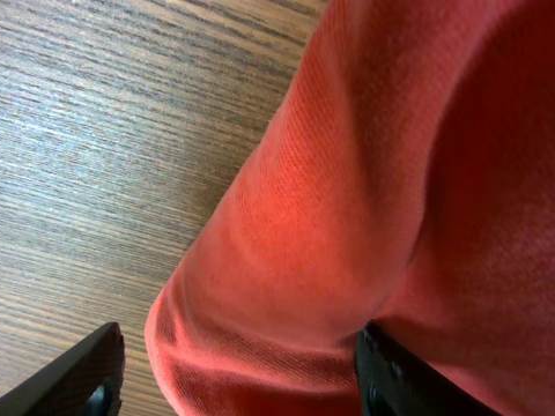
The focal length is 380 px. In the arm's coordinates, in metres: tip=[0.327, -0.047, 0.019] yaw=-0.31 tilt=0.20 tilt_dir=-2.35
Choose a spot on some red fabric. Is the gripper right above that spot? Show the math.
Red fabric: at (412, 214)
Going straight down, the gripper lands at: (243, 306)
Offset right in the image ≈ 0.038 m
Offset up in the image ≈ 0.032 m
Image right, in the arm's axes = (cos(yaw), sin(yaw)) = (cos(-0.31), sin(-0.31)) = (0.952, -0.305)
Image up, in the arm's axes = (-sin(yaw), cos(yaw)) = (0.305, 0.952)
Move = offset right × image right + offset up × image up = 0.038 × (0.952, -0.305) + 0.032 × (0.305, 0.952) = (0.046, 0.019) m
New position = tip + move = (0.327, -0.047) + (0.046, 0.019) = (0.373, -0.028) m
Distance to move = √(0.046² + 0.019²) = 0.050 m
Lined up (within 0.02 m)? 0.050 ≥ 0.02, so no
